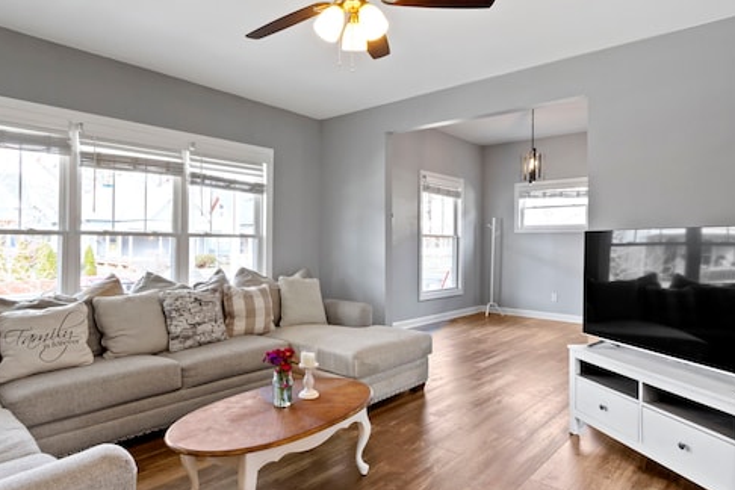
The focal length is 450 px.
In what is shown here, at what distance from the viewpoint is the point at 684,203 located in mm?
2985

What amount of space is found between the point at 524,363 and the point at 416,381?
1.46m

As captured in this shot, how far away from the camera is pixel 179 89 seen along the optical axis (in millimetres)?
3982

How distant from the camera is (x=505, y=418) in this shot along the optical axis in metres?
3.21

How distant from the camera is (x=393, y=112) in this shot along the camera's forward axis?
15.2ft

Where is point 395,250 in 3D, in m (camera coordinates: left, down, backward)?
(-0.37, 0.07, -6.05)

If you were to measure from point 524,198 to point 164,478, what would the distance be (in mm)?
6337

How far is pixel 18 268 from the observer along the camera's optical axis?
317cm

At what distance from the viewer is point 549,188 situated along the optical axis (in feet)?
22.7

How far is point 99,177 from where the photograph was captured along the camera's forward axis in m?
3.54

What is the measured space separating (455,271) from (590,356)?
14.1 ft

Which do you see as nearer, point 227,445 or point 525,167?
point 227,445

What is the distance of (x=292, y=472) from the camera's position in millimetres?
2418

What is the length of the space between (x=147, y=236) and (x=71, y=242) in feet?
1.93

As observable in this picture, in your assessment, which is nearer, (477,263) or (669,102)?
(669,102)

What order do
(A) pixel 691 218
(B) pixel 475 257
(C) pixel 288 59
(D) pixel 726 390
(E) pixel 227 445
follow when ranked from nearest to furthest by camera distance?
(E) pixel 227 445 → (D) pixel 726 390 → (A) pixel 691 218 → (C) pixel 288 59 → (B) pixel 475 257

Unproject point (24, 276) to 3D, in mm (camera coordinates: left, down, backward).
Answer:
(2478, 224, -3196)

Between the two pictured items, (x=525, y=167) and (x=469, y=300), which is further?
(x=469, y=300)

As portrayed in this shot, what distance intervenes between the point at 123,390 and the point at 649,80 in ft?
12.9

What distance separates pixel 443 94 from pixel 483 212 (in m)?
3.74

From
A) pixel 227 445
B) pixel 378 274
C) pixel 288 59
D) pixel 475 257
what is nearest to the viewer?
pixel 227 445

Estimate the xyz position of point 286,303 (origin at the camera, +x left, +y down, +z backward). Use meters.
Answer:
(0.75, 0.53, -4.12)

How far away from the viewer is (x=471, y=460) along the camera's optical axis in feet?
8.53
